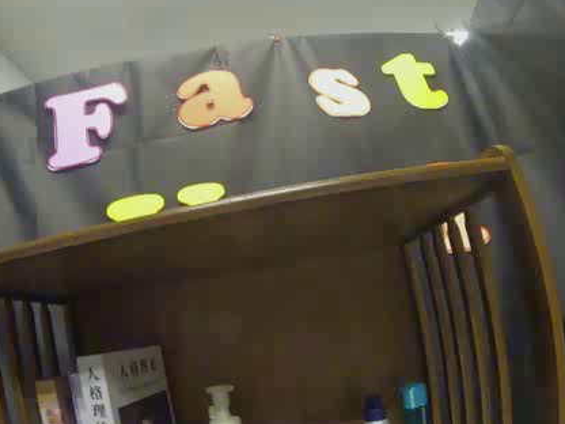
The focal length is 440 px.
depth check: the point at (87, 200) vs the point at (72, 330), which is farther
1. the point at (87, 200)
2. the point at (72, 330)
1. the point at (87, 200)
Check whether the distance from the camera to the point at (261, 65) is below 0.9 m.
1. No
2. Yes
1. No
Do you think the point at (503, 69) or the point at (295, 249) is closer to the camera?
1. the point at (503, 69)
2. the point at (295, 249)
2. the point at (295, 249)
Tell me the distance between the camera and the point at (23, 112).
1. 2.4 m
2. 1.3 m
2. 1.3 m
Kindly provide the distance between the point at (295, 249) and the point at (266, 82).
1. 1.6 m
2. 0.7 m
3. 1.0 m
3. 1.0 m
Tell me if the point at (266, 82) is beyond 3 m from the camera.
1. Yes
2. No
2. No
